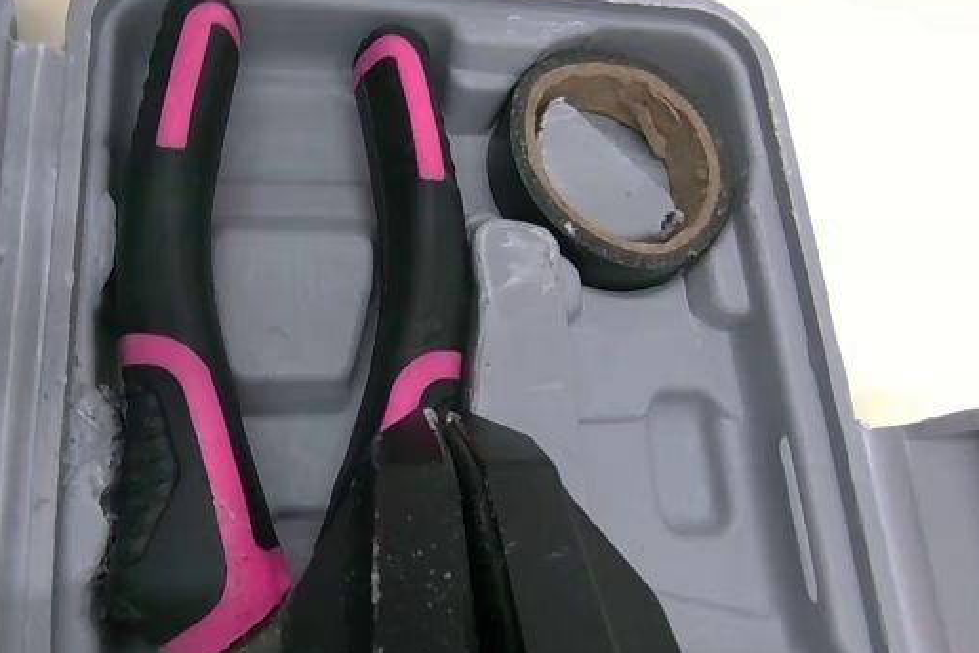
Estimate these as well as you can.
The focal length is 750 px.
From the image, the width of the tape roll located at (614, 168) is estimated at 4.2 centimetres.
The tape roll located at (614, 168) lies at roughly 12.9 centimetres from the camera.
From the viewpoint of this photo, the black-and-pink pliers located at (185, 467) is 9.5 centimetres away.
